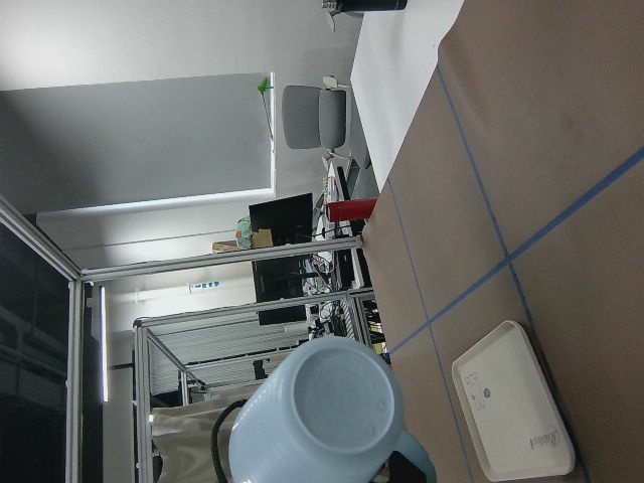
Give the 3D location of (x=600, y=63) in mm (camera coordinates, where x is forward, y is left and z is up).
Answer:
(498, -298, 189)

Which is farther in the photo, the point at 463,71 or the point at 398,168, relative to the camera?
the point at 398,168

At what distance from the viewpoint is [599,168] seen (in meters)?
0.52

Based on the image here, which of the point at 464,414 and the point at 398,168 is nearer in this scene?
the point at 464,414

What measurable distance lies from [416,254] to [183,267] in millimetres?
781

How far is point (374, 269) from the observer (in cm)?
149.4

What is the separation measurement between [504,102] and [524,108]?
2.03 inches

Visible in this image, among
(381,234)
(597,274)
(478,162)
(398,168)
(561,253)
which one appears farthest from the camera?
(381,234)

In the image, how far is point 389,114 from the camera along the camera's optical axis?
4.824 feet

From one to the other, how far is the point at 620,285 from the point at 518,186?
0.694 ft

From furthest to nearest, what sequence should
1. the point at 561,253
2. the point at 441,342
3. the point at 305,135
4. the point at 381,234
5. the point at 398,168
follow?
1. the point at 305,135
2. the point at 381,234
3. the point at 398,168
4. the point at 441,342
5. the point at 561,253

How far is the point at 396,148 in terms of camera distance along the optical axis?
1.45 m

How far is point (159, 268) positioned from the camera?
1495 mm

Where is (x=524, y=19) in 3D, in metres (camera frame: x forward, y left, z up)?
(0.611, -0.265, 0.290)

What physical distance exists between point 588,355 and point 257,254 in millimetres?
1105

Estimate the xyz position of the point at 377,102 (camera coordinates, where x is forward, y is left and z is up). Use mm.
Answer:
(1567, -184, 464)

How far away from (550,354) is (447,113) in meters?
0.46

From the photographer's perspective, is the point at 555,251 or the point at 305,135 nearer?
the point at 555,251

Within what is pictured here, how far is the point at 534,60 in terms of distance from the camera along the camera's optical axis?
60.1 centimetres

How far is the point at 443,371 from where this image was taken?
1045 mm

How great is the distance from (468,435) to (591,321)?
494 millimetres

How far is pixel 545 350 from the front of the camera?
659 mm

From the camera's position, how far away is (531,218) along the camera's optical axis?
65.2 centimetres
